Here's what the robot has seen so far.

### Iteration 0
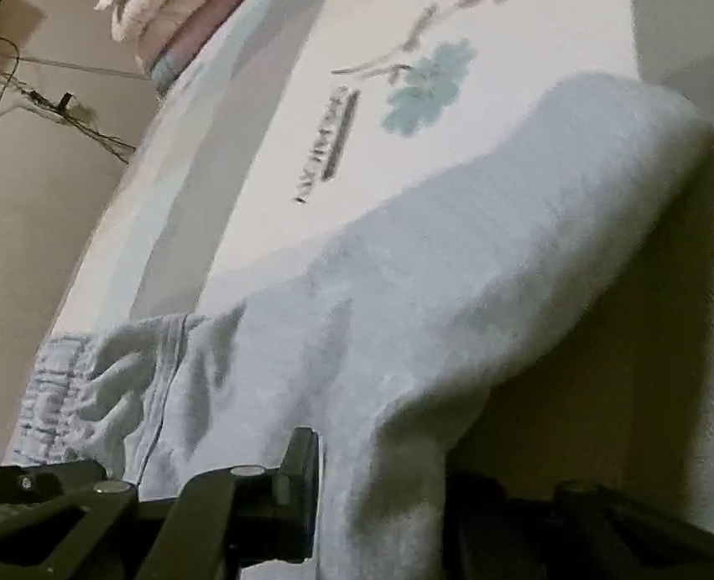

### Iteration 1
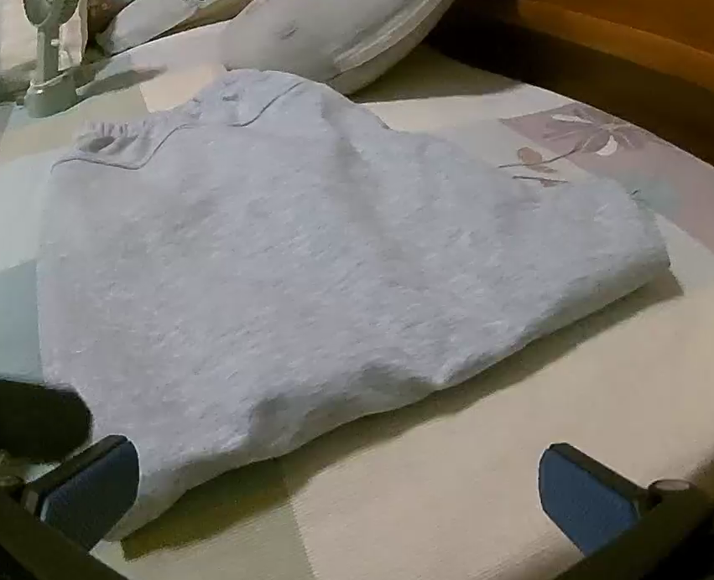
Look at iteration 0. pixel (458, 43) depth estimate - 33.1 centimetres.
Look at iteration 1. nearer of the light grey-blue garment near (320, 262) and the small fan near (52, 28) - The light grey-blue garment.
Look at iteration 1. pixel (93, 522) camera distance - 9.9 centimetres.
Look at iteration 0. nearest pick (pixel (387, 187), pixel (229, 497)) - Pixel (229, 497).
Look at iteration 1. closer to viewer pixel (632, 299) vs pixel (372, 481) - Pixel (372, 481).
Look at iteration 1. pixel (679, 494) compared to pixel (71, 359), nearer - Pixel (679, 494).
